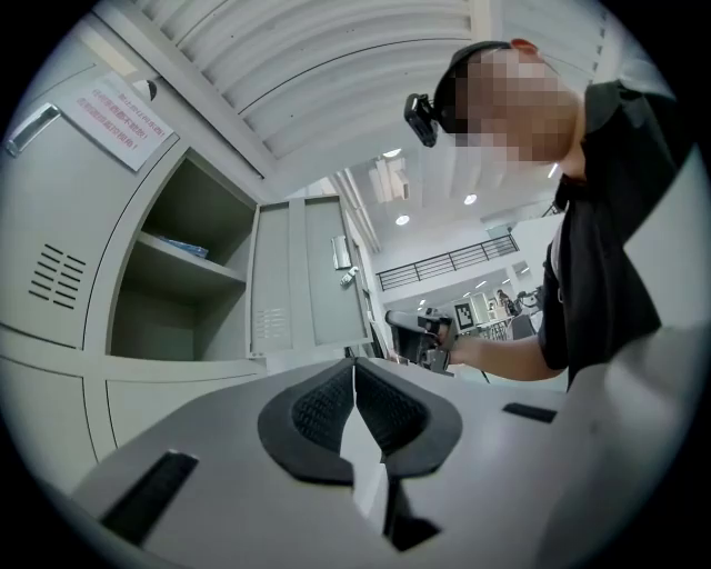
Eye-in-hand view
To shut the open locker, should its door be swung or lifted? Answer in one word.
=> Swung
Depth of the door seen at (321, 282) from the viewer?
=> about 0.37 meters
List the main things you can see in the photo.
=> Metal lockers, a paper sign, a person, a railing, gripper jaws
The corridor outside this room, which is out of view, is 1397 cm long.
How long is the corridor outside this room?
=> 1397 cm
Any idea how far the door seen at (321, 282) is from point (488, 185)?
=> about 6.98 meters
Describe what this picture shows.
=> A person in a dark shirt with a device strapped to their head stands beside grey metal lockers, one of them open, in a bright white room with an upper-level railing.
